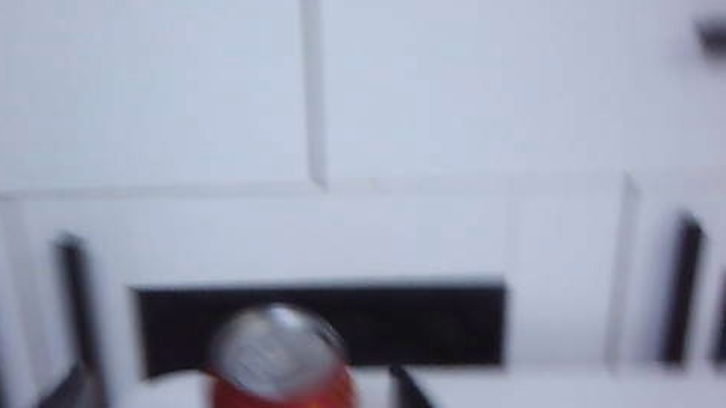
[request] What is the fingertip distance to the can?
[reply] approx 19.1 centimetres
